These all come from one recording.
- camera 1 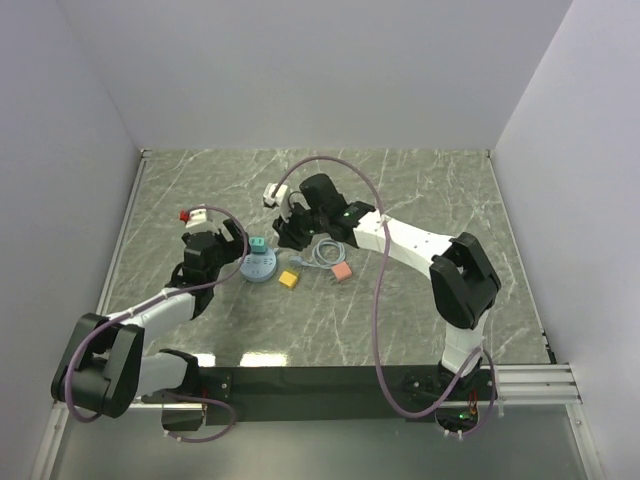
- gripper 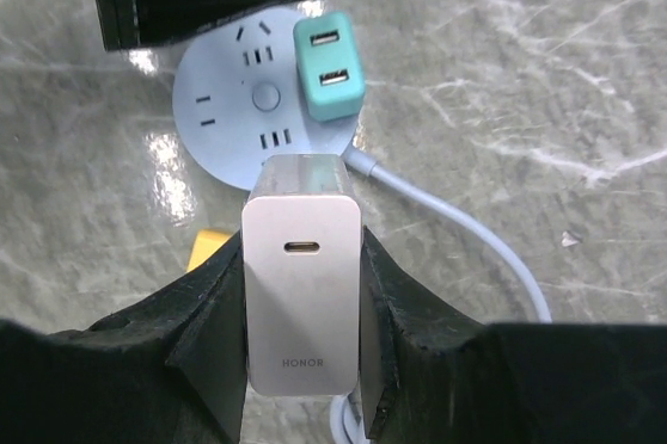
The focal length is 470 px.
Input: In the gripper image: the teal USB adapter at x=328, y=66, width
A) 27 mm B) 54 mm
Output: A
